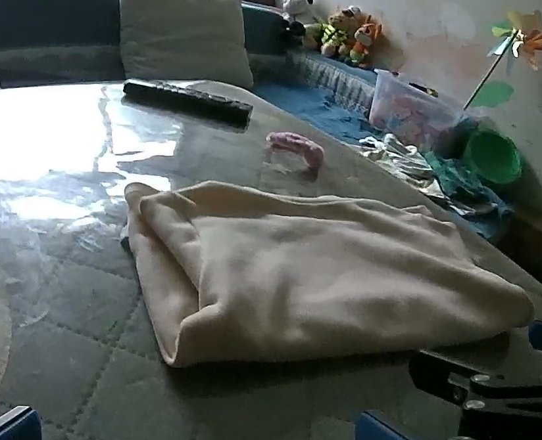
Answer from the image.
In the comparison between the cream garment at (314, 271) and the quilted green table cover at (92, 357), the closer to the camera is the quilted green table cover.
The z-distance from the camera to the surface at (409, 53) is 2.08 metres.
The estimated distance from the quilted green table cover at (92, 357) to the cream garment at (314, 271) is 0.15 metres.
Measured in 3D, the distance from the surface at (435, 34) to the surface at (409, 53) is 0.17 metres.
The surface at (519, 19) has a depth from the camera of 1.54 metres.
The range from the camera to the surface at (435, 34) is 1.97 metres.
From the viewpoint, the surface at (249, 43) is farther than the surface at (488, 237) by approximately 0.80 metres.
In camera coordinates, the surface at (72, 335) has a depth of 0.23 metres.
